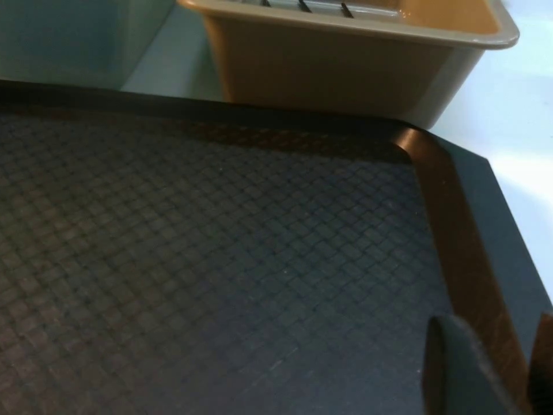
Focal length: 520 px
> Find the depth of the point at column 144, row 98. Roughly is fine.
About 38 cm.
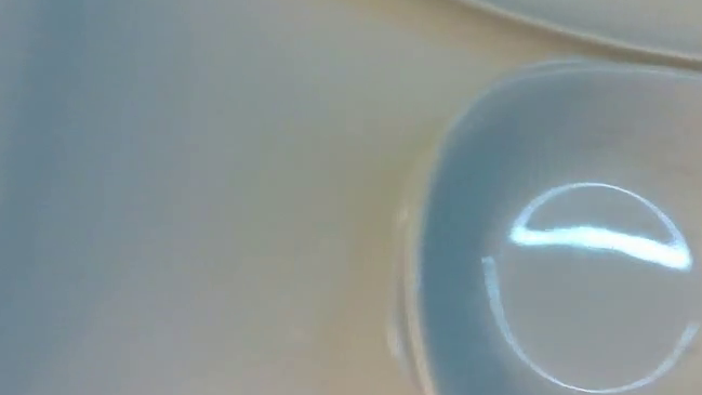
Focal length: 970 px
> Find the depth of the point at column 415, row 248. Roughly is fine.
About 27 cm.
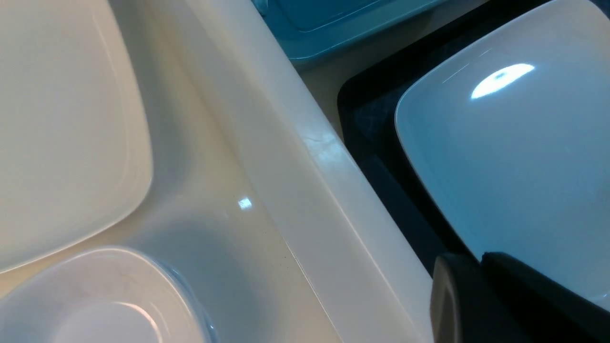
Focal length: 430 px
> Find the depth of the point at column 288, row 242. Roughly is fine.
About 32 cm.
